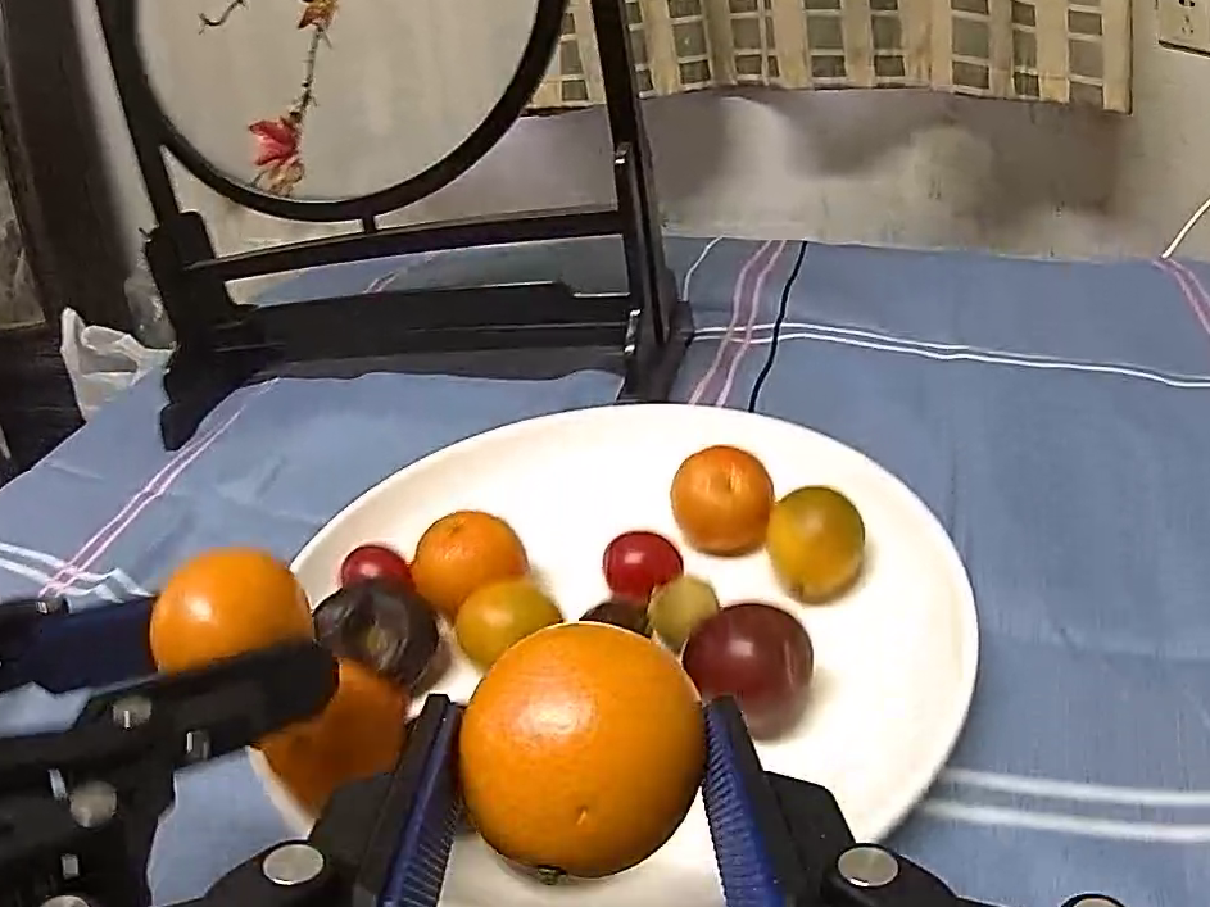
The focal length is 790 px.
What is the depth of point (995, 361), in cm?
42.4
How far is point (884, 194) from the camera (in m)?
0.967
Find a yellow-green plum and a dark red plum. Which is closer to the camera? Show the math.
Yellow-green plum: pixel (818, 543), depth ≈ 27.8 cm
Dark red plum: pixel (749, 654), depth ≈ 23.0 cm
Compare the depths: 23.0 < 27.8
Closer: dark red plum
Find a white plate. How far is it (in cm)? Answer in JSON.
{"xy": [914, 671], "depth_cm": 23.9}
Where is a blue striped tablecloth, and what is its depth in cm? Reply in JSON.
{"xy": [1158, 568], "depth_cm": 27.0}
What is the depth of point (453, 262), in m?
0.675
